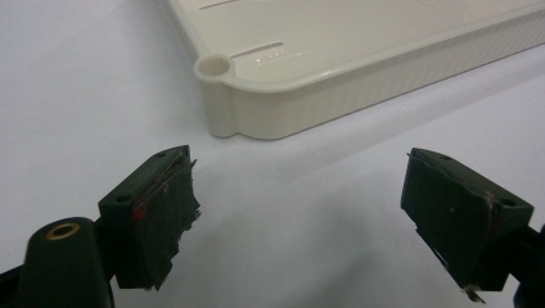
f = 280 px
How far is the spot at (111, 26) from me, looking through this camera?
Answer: In camera coordinates, the spot at (111, 26) has a depth of 19.4 cm.
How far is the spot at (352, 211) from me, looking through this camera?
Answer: In camera coordinates, the spot at (352, 211) has a depth of 12.1 cm.
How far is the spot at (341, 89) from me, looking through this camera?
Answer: In camera coordinates, the spot at (341, 89) has a depth of 12.8 cm.
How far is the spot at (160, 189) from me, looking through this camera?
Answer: In camera coordinates, the spot at (160, 189) has a depth of 7.1 cm.
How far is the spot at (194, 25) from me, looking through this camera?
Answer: In camera coordinates, the spot at (194, 25) has a depth of 19.1 cm.
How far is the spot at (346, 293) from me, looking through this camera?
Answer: In camera coordinates, the spot at (346, 293) has a depth of 10.3 cm.
